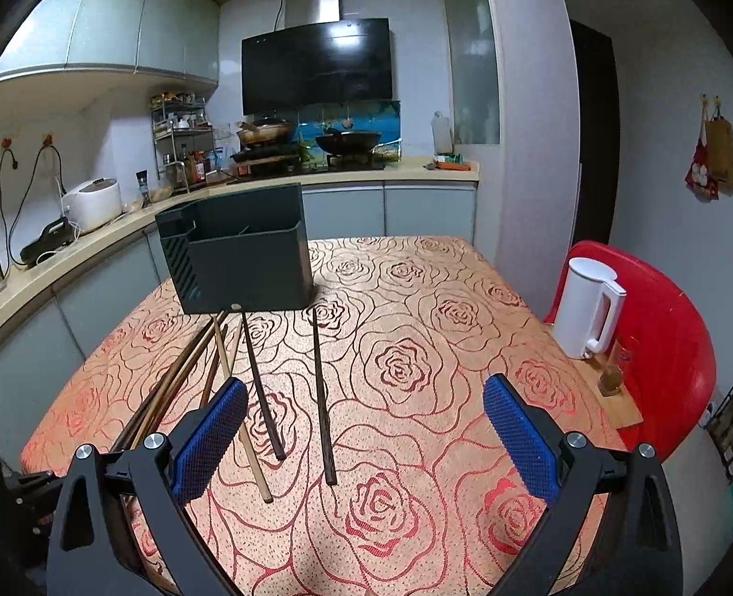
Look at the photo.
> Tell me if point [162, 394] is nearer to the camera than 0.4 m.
Yes.
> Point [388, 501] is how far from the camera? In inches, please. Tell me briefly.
From where the picture was taken, point [388, 501] is about 6.5 in away.
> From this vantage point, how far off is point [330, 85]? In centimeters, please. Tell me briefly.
From where the picture was taken, point [330, 85] is about 125.1 cm away.
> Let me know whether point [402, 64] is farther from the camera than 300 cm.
No.
